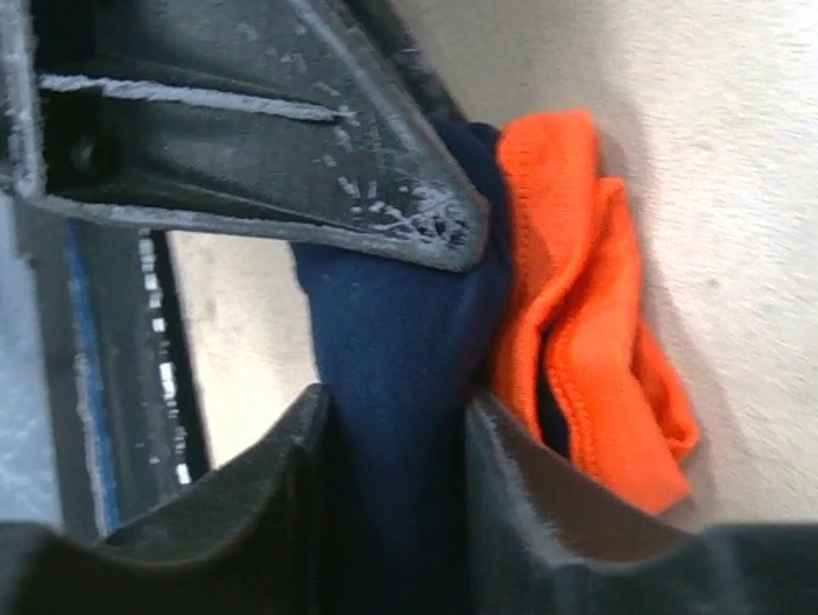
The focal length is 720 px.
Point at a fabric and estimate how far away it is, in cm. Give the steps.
Position in the image: (575, 337)
Edges: (498, 342), (640, 300)
Size in pixels = √((640 - 498)² + (342 - 300)²) = 148 px
Physical size ≈ 2.8 cm
Distance = focal length × physical size / size in pixels = 720 × 2.8 / 148 = 13.6 cm
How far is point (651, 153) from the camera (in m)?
0.140
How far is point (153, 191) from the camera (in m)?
0.135
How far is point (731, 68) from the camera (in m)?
0.129
